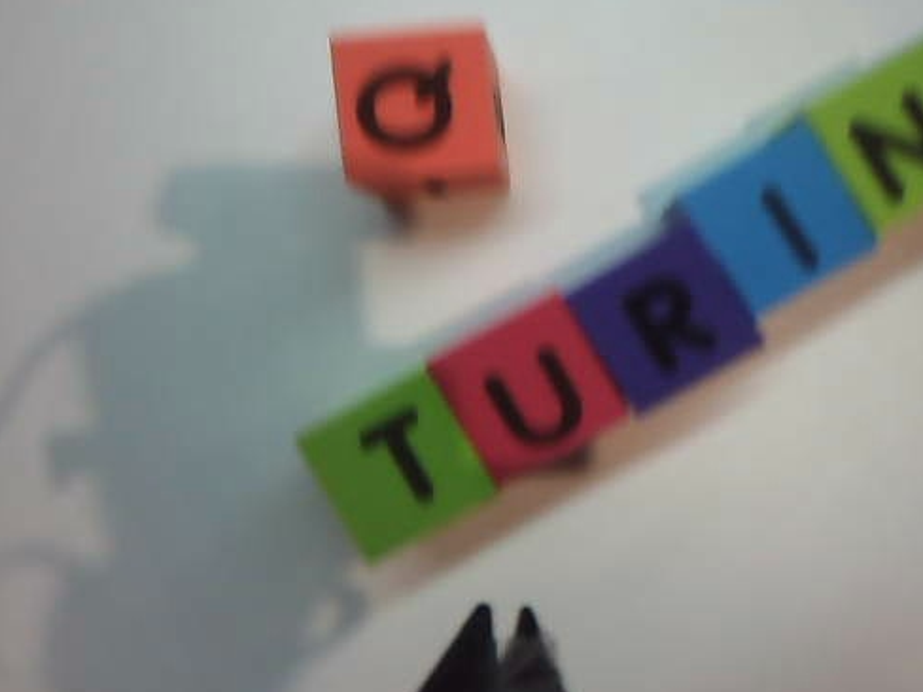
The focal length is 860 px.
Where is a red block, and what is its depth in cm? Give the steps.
Position in the image: (528, 388)
Endpoints: (463, 429), (593, 351)
Apparent size = √((593 − 463)² + (429 − 351)²) = 152 px
Actual size ≈ 5.0 cm
Distance = focal length × actual size ÷ apparent size = 860 × 5.0 ÷ 152 = 28.3 cm
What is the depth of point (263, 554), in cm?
33.1
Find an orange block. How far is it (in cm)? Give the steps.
Position in the image: (415, 91)
Endpoints: (340, 120), (500, 102)
Apparent size = √((500 − 340)² + (120 − 102)²) = 161 px
Actual size ≈ 5.3 cm
Distance = focal length × actual size ÷ apparent size = 860 × 5.3 ÷ 161 = 28.3 cm
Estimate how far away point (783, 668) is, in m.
0.334
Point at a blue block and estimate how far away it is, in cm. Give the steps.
Position in the image: (782, 220)
Endpoints: (719, 258), (841, 181)
Apparent size = √((841 − 719)² + (258 − 181)²) = 144 px
Actual size ≈ 4.7 cm
Distance = focal length × actual size ÷ apparent size = 860 × 4.7 ÷ 144 = 28.1 cm
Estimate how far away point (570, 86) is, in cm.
33.4
